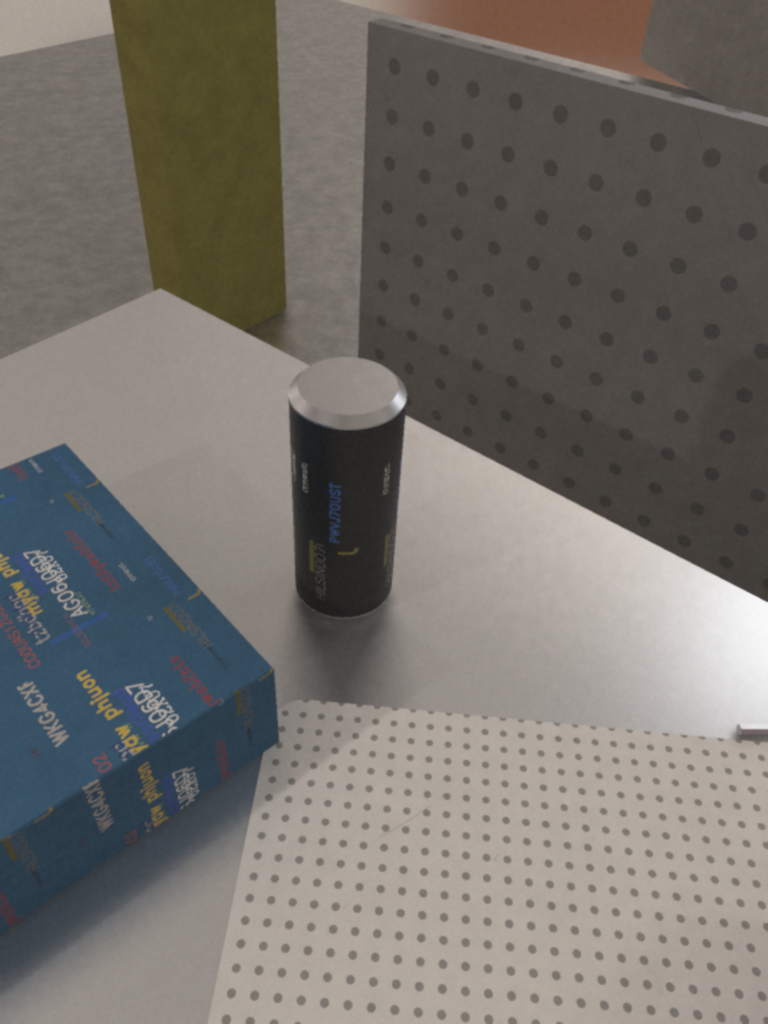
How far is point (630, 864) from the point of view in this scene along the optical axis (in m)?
0.354

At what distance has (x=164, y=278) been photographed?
2.148 m

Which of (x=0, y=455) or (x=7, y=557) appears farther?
(x=0, y=455)

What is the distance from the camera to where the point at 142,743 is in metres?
0.322

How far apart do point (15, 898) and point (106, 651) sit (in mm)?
97

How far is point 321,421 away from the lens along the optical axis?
35.6 centimetres

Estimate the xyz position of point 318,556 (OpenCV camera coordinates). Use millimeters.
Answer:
(-32, 22, 412)

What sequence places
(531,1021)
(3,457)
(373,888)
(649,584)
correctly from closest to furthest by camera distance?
(531,1021) → (373,888) → (649,584) → (3,457)

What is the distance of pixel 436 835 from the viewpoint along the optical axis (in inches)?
14.16

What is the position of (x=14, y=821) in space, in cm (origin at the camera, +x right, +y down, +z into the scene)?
(-13.1, 11.0, 29.7)

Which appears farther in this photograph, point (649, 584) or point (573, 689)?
point (649, 584)

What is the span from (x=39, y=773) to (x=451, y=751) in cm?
17.9

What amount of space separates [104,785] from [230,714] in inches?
2.20

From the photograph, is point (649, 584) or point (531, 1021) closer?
point (531, 1021)

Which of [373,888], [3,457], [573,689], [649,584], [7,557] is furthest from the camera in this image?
[3,457]

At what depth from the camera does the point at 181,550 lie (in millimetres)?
477

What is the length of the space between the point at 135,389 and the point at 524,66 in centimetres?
41.5

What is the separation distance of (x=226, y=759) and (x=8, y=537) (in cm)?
15.0

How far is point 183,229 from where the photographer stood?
204.6 cm

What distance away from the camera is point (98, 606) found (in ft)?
1.214

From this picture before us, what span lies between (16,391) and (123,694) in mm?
326

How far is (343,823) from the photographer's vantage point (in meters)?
0.362

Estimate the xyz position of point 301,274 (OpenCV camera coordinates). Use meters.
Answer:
(-0.263, -0.758, 2.661)
